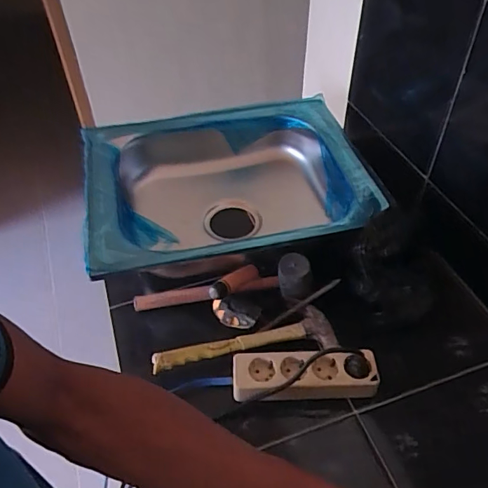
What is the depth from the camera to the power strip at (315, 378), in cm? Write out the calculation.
Edges: (232, 378), (378, 372)
True span across the view: about 20.6 cm
Span in the image = sqrt((378 - 232)^2 + (378 - 372)^2) = 146 px
Focal length: about 460 px
Distance from the camera = focal length * true span / span in the image = 460 * 20.6 / 146 = 64.9 cm
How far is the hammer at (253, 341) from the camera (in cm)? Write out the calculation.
Edges: (151, 356), (332, 328)
True span across the view: about 27.2 cm
Span in the image = sqrt((332 - 151)^2 + (356 - 328)^2) = 183 px
Distance from the camera = focal length * true span / span in the image = 460 * 27.2 / 183 = 68.4 cm
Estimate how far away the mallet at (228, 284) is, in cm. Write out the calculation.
Edges: (134, 298), (312, 281)
True span across the view: about 28.4 cm
Span in the image = sqrt((312 - 134)^2 + (298 - 281)^2) = 179 px
Distance from the camera = focal length * true span / span in the image = 460 * 28.4 / 179 = 73.0 cm
